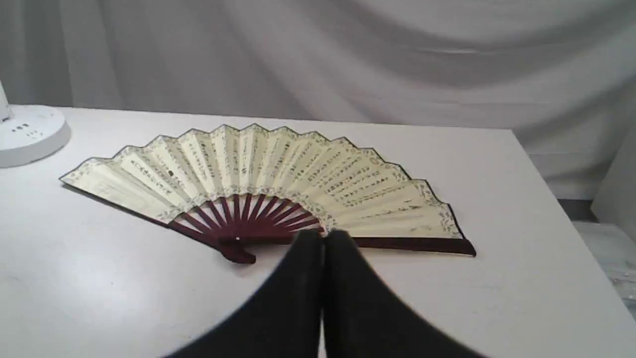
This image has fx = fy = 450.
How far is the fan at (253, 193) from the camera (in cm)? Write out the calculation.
Physical span ~ 48.9 cm
Endpoints: (98, 199), (430, 187)
Span in pixels = sqrt((430 - 98)**2 + (199 - 187)**2) = 332 px
Distance from the camera = focal length * physical span / span in pixels = 450 * 48.9 / 332 = 66.3 cm
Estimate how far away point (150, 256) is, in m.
0.566
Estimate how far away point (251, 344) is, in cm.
6.4
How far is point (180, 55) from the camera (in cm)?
157.6
